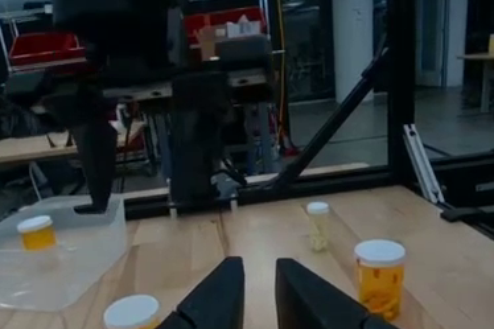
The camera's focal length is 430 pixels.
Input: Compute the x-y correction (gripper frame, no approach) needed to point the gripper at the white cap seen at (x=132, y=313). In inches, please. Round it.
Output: Left: 3 inches, down: 6 inches
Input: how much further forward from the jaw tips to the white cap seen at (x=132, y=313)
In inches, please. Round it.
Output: 8 inches
